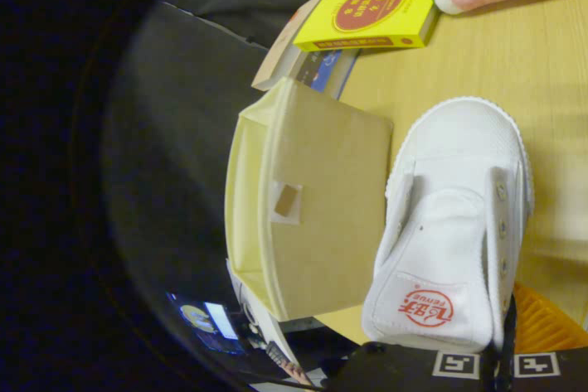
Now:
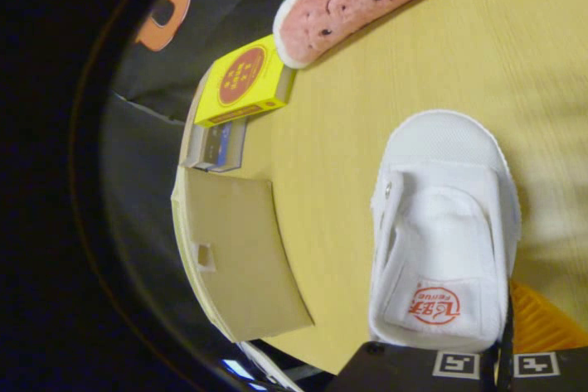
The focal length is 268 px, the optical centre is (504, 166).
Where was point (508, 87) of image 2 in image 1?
out of view
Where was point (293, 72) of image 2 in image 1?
[438, 16]
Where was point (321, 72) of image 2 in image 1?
[477, 24]
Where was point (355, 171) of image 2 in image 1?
[529, 138]
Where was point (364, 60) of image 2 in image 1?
[545, 27]
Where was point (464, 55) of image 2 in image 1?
out of view
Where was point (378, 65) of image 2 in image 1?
[565, 36]
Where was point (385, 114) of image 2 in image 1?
[577, 89]
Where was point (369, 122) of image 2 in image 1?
[556, 91]
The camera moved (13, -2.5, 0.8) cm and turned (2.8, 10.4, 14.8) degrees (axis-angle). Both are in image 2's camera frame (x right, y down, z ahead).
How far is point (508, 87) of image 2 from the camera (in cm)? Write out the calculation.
Match in image 1: out of view, so can't triangulate
Depth by eye ≈ 23.4 cm
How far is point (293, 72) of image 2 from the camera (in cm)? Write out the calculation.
Match in image 1: (438, 16)
Lens distortion: too large to triangulate
Depth by eye ≈ 32.0 cm
